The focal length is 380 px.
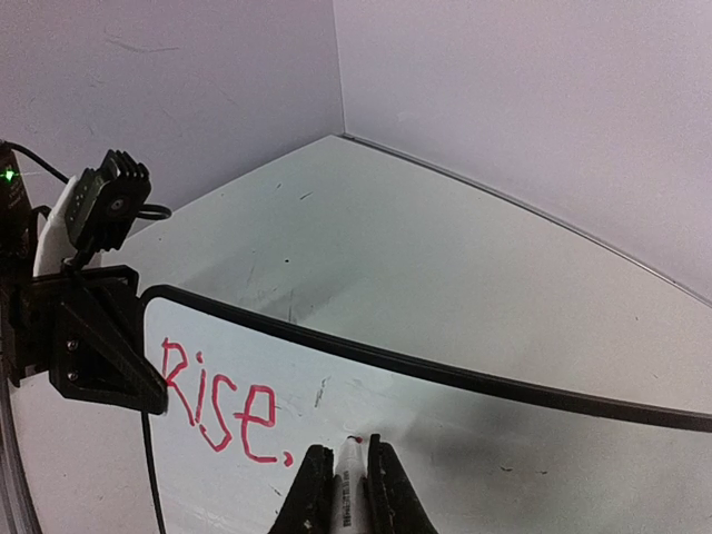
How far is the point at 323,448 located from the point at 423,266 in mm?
370

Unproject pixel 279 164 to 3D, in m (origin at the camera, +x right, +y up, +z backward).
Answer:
(-0.123, 0.187, -0.672)

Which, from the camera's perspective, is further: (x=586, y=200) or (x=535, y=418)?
(x=586, y=200)

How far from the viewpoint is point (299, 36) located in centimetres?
60.3

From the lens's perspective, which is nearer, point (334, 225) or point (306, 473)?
point (306, 473)

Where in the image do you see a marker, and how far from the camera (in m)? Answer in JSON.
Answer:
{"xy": [350, 484], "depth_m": 0.077}

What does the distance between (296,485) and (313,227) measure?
18.01 inches

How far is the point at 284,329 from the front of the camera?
0.141m

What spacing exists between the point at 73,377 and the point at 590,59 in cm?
58.7

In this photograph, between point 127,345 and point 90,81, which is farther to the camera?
point 90,81

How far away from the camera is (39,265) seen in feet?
0.560

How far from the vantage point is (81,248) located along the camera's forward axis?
0.174 metres

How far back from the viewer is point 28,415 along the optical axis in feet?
1.015

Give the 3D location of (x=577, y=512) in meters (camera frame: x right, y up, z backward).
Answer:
(0.086, -0.092, -0.106)

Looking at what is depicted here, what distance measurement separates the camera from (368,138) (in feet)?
2.444

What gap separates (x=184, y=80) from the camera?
511 mm

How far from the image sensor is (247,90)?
59.4 centimetres

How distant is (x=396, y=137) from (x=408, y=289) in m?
0.381
